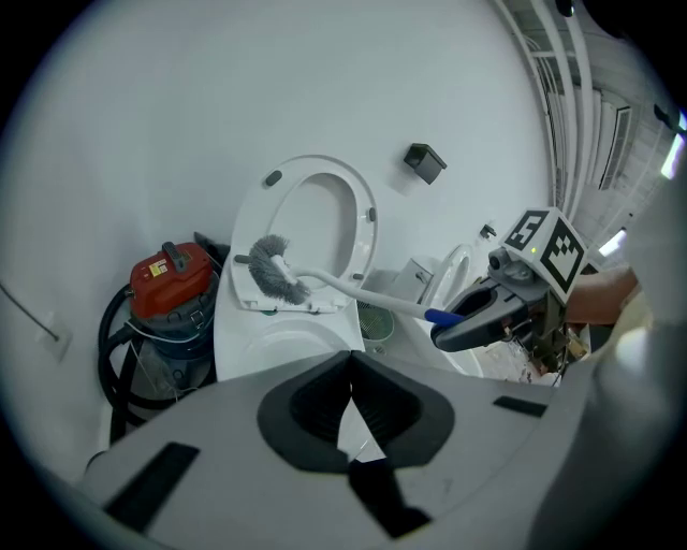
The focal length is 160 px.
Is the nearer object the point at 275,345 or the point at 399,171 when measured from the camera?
the point at 275,345

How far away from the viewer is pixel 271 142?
47.3cm

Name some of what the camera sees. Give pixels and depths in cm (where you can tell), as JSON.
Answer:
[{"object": "toilet bowl", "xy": [284, 348], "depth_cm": 47.0}, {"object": "toilet brush", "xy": [336, 285]}]

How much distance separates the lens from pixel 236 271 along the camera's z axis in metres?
0.337

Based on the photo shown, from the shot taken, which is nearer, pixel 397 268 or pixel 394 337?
pixel 394 337

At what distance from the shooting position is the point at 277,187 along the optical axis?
0.307 meters

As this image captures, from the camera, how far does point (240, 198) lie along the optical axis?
0.560 meters

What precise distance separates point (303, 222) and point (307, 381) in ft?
1.249

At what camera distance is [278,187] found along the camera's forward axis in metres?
0.308

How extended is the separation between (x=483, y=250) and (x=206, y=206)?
227.5 centimetres

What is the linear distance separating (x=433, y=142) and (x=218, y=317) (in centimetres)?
111.5

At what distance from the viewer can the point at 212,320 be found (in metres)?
0.451

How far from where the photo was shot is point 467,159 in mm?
739

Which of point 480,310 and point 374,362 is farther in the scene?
point 480,310

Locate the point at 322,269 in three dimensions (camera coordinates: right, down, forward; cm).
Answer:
(-6.9, -1.0, 47.3)

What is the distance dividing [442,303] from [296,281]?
0.874 m

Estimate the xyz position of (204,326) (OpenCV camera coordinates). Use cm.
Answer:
(-46.6, 17.6, 41.9)

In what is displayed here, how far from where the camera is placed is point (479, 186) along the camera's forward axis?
0.897 meters
